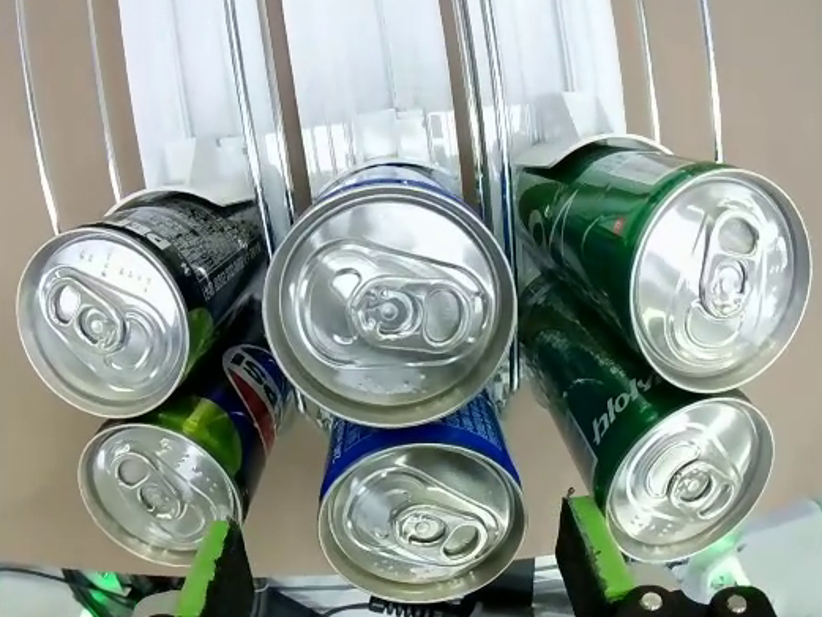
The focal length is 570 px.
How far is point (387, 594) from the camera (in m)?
0.140
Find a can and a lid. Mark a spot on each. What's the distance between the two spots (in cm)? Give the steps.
Can: at (422, 516), depth ≈ 13.1 cm
Lid: at (103, 329), depth ≈ 13.5 cm
Difference across the image ≈ 9.1 cm
Depth difference = 13.5 - 13.1 = 0.4 cm
Total distance = √(difference across the image² + depth difference²) = √(9.1² + 0.4²) = 9.1 cm
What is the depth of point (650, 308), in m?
0.111
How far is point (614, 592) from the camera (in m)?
0.095
